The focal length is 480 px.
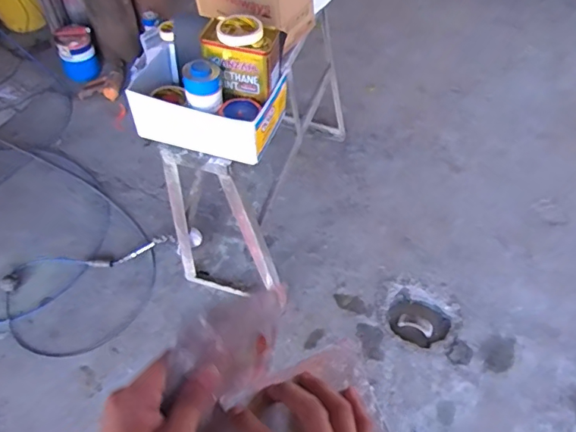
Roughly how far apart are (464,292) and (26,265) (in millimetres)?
1711

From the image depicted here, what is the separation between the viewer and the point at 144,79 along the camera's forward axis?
136.2 centimetres

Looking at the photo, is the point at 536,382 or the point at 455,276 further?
the point at 455,276

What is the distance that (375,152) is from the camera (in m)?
2.29

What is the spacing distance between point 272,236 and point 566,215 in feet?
4.31

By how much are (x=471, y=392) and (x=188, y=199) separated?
1.14 metres

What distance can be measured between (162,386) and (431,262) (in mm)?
1673

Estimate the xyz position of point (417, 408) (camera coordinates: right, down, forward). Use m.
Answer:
(0.418, 0.621, 1.515)

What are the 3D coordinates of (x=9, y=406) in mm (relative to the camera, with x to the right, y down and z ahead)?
(-911, 626, 1626)

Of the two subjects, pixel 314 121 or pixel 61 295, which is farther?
pixel 314 121

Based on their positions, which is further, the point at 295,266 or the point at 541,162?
the point at 541,162

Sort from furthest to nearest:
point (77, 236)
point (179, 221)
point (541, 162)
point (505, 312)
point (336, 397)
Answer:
point (541, 162), point (77, 236), point (505, 312), point (179, 221), point (336, 397)

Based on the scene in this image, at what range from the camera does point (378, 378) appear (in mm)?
1569

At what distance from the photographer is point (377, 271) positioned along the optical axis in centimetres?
186.3

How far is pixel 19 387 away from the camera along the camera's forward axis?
1.69m

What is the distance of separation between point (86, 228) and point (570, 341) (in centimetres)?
193.1

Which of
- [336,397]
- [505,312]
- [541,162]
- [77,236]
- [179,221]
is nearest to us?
[336,397]

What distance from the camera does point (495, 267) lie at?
6.096ft

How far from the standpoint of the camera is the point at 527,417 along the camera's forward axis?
4.935ft

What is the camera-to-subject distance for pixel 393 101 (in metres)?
2.55

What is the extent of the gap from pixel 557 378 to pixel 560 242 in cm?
64.1

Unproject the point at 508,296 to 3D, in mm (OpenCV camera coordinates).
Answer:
(849, 310, 1776)

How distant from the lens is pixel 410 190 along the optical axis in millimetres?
2113
